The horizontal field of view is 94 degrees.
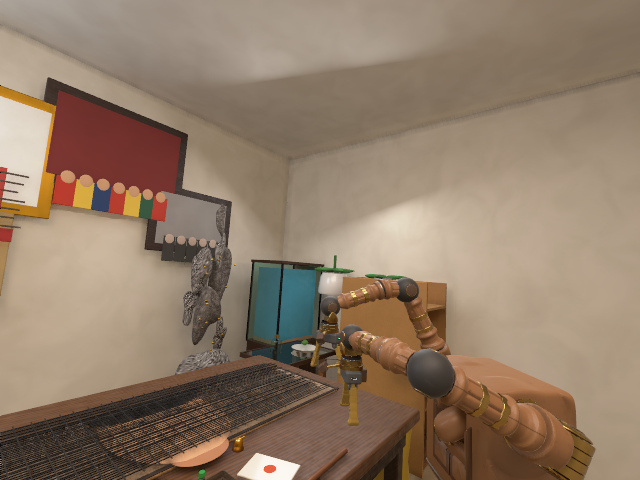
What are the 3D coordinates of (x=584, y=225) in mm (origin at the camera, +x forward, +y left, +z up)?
(2215, -1972, 108)

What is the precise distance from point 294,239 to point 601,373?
10.434 feet

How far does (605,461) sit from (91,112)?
4553mm

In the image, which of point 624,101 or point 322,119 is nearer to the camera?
point 624,101

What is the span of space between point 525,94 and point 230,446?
3160 millimetres

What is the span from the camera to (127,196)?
101.78 inches

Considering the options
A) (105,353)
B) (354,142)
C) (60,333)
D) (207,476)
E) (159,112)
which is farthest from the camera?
(354,142)

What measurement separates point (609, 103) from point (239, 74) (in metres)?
2.846

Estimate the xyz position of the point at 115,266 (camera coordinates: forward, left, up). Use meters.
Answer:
(2.579, 1.775, -0.230)

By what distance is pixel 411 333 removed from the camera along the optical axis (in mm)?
2304

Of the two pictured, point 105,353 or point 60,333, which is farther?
point 105,353

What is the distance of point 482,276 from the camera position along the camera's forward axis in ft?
8.500

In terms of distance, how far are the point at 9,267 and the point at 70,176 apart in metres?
0.754

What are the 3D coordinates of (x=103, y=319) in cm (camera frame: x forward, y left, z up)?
(250.5, 182.5, -67.0)

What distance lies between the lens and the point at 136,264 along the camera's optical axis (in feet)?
8.884

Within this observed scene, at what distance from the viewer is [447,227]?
2822 millimetres

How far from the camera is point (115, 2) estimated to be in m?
1.830

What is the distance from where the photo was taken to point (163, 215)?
2.820 m

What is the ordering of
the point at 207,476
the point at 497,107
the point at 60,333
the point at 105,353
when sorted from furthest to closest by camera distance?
the point at 497,107 > the point at 105,353 > the point at 60,333 > the point at 207,476

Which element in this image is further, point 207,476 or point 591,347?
point 591,347

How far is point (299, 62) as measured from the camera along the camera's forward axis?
7.404 ft

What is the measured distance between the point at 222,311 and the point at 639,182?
3.790 meters

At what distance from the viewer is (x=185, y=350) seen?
305.2cm
